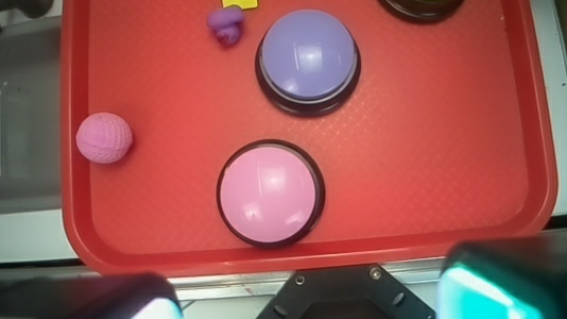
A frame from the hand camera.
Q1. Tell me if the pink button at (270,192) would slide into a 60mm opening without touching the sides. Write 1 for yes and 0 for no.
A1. 0

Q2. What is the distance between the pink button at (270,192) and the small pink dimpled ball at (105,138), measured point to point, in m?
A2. 0.136m

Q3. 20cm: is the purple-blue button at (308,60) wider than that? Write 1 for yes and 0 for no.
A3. 0

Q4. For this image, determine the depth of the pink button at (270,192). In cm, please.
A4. 25.9cm

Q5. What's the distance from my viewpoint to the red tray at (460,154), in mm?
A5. 297mm

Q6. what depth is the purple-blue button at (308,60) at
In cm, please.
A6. 27.0cm

